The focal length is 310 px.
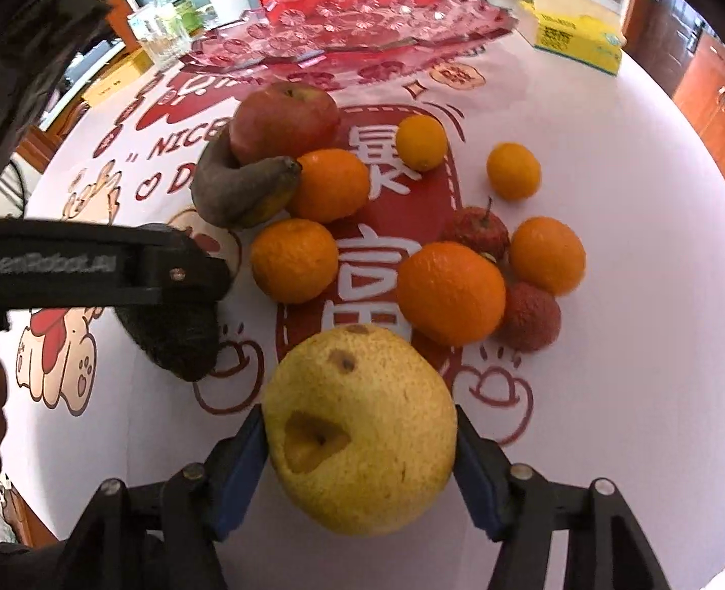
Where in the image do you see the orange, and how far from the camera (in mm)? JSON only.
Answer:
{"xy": [450, 292], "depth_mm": 109}

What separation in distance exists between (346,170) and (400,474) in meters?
0.13

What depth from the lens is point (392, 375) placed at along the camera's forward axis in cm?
8.2

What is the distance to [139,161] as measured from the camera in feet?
0.77

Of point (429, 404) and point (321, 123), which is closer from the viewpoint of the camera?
point (429, 404)

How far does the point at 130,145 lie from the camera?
25.3 centimetres

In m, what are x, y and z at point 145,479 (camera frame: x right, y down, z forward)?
(-0.132, 0.107, 0.127)

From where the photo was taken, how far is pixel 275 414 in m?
0.09

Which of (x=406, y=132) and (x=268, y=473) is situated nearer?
(x=268, y=473)

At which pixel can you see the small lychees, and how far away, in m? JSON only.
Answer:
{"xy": [531, 316], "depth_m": 0.116}

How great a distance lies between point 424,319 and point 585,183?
0.17 meters

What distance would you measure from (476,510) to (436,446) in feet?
0.07

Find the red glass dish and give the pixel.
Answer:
(356, 22)

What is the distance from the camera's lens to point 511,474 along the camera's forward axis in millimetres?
66

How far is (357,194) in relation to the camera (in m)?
0.14

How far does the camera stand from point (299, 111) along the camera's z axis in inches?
5.53

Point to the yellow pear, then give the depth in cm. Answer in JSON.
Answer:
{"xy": [360, 430], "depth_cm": 7.5}

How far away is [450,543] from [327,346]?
0.369ft

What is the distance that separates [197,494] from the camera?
0.06 meters

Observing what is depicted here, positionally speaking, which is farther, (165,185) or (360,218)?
(165,185)

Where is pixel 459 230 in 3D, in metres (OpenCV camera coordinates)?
(0.044, -0.030, 0.135)
